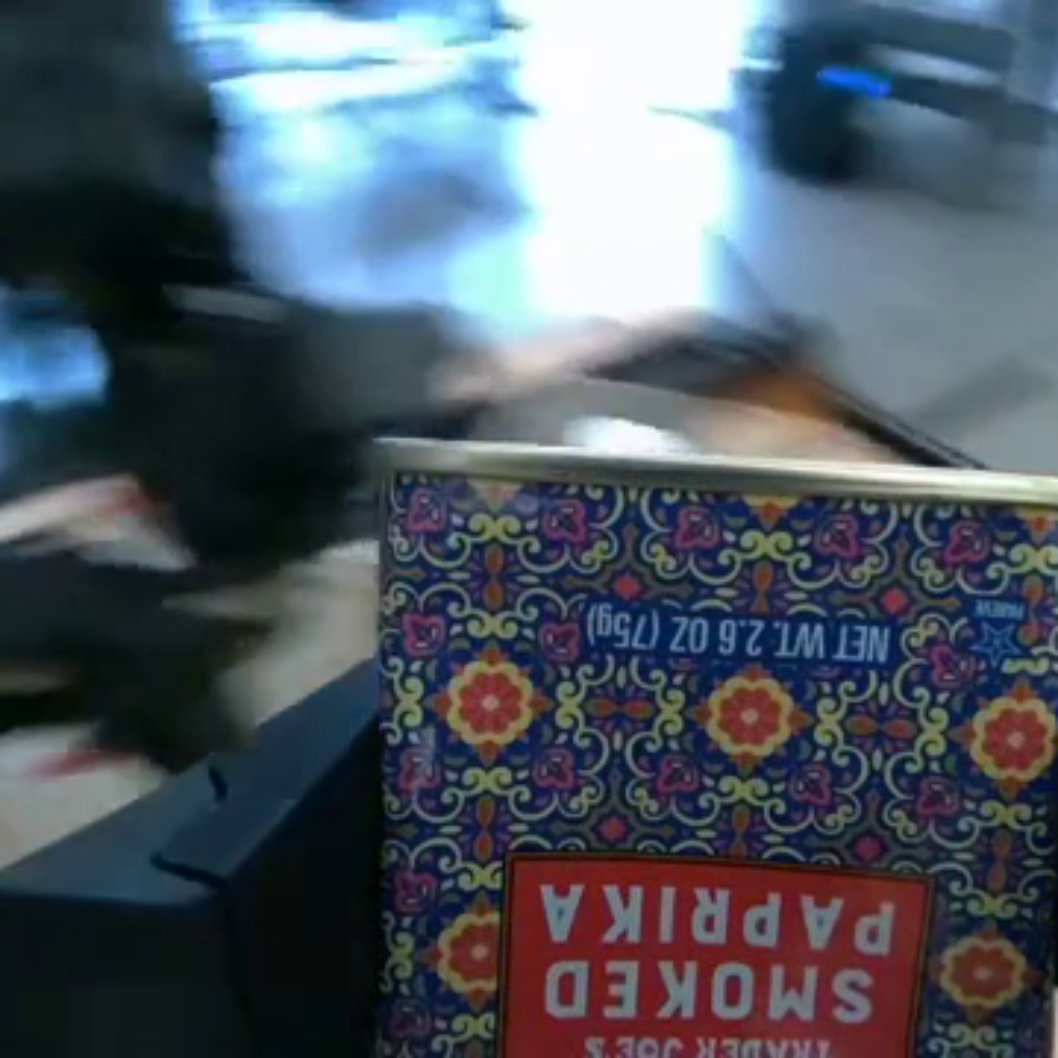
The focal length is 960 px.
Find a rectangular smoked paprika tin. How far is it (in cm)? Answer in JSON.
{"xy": [727, 656], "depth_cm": 7.9}
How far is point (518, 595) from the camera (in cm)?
7.9
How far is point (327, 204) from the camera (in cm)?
329.4
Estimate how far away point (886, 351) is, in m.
2.582
